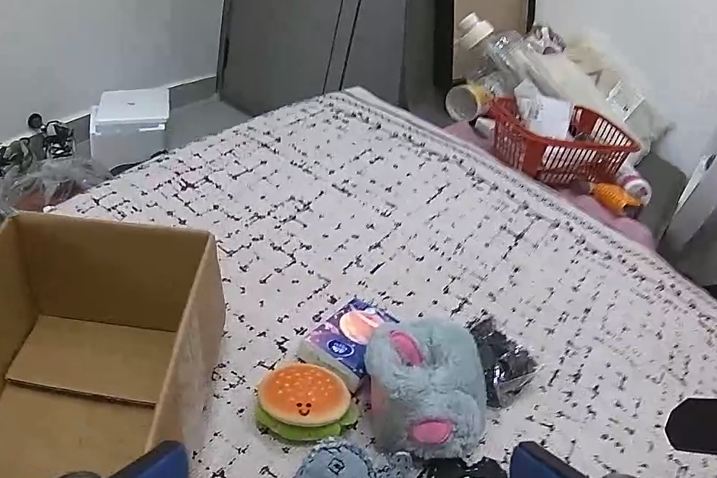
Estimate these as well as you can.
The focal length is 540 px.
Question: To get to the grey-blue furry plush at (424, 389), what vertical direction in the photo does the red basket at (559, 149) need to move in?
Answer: Down.

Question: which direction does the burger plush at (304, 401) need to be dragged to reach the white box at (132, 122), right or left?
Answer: Left.

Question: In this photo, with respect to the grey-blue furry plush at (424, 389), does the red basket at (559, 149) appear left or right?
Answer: Right.

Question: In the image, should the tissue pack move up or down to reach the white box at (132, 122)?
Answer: Up.

